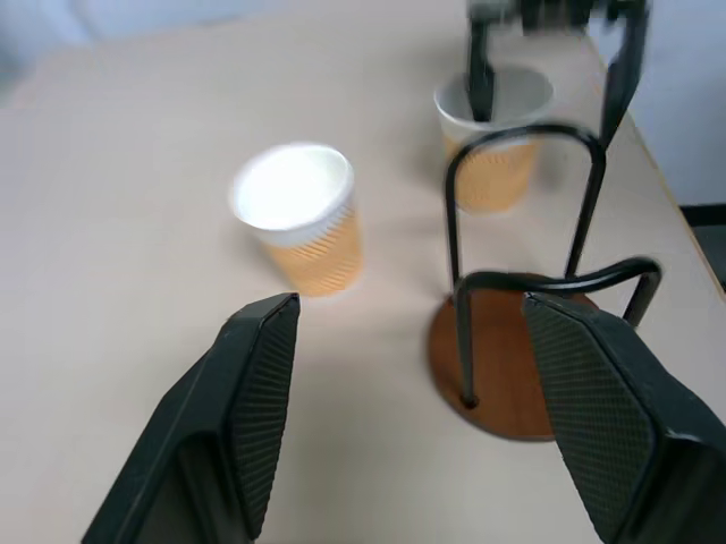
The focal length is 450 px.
Which is farther away in this picture, the point at column 361, row 278 or the point at column 205, row 359?
the point at column 361, row 278
is the point at column 461, row 413 nearer to camera compared to the point at column 639, row 169
(yes/no)
yes
Depth of the point at column 268, row 193 from the viewer? Measure in metres.
0.292 m
